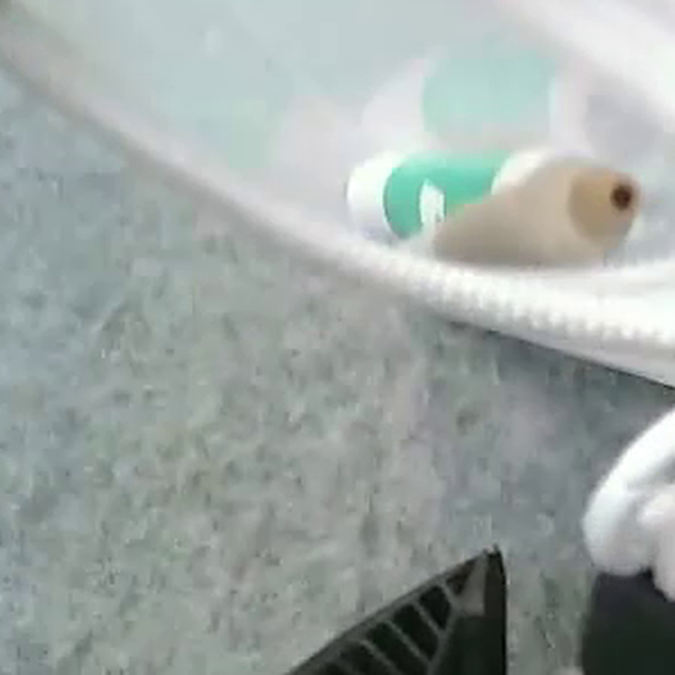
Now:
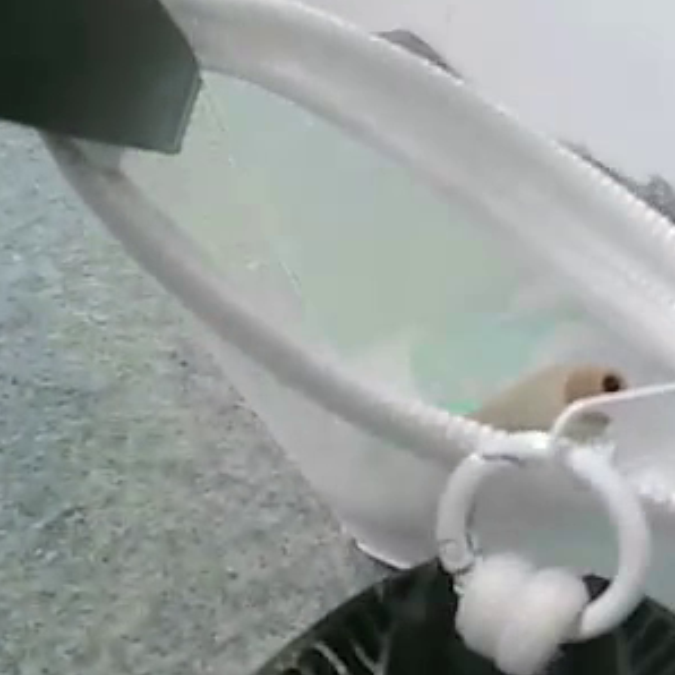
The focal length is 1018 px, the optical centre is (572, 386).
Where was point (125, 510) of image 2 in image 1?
[177, 298]
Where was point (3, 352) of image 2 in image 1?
[18, 144]
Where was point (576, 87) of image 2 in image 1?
out of view
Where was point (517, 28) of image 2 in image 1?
out of view
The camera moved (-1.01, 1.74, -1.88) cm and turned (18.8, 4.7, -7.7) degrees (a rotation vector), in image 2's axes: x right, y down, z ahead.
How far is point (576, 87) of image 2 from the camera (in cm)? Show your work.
Match in image 1: out of view, so can't triangulate
Depth by eye: about 58.0 cm
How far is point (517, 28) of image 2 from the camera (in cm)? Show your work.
Match in image 1: out of view, so can't triangulate
Depth by eye: about 59.8 cm
